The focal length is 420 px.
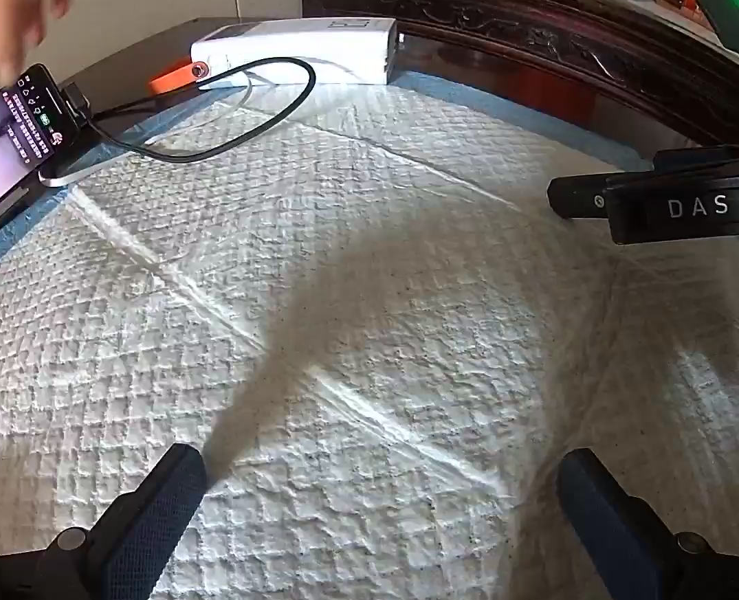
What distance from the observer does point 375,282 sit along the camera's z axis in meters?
0.153

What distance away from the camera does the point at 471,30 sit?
53.1 centimetres

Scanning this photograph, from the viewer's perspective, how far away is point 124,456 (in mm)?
110

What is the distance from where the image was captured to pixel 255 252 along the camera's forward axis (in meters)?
0.164

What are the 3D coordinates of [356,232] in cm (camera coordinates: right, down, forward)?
(-0.5, -2.7, 17.1)

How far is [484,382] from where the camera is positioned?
127mm

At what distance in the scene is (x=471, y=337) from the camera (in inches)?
5.42

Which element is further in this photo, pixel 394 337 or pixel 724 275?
pixel 724 275

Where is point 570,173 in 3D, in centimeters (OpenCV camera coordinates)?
(10.7, -7.0, 20.3)

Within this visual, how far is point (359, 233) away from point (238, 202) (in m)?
0.061

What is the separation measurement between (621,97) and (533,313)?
0.479m

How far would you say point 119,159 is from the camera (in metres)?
0.224

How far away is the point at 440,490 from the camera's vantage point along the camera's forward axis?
10.5 cm

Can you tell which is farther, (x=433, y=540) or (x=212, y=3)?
(x=212, y=3)

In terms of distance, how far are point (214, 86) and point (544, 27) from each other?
436 millimetres

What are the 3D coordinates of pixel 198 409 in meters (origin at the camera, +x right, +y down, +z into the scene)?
(-0.054, 0.033, 0.121)

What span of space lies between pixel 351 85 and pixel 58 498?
0.290 meters

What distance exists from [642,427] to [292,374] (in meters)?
0.116

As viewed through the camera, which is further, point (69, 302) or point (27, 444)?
point (69, 302)

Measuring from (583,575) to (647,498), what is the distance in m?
0.033

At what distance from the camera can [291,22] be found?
0.274m

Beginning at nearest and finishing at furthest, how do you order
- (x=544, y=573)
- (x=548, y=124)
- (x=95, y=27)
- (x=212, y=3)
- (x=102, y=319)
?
(x=544, y=573), (x=102, y=319), (x=548, y=124), (x=95, y=27), (x=212, y=3)

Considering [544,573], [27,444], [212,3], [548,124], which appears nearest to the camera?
[544,573]
